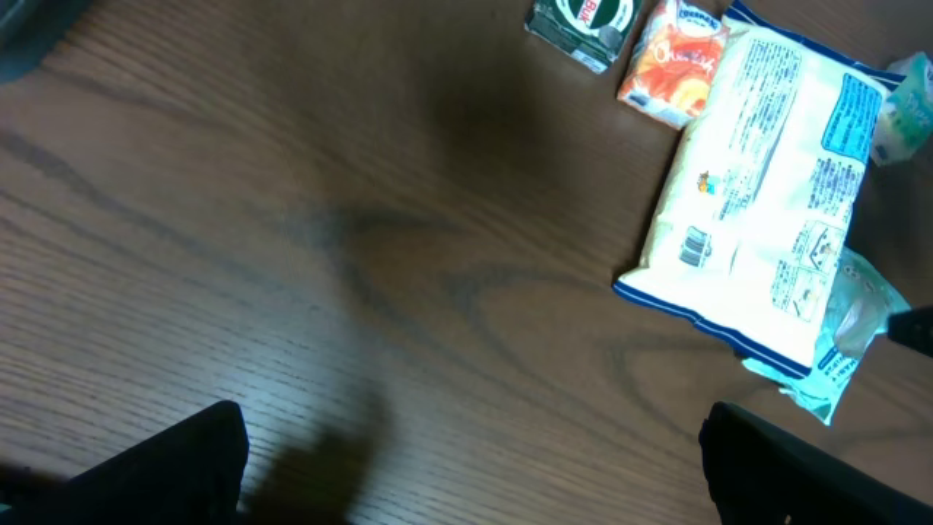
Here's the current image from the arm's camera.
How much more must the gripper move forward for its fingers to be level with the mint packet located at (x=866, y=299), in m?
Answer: roughly 0.215 m
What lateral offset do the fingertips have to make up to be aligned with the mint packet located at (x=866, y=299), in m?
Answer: 0.279 m right
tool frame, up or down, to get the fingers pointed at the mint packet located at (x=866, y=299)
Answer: down
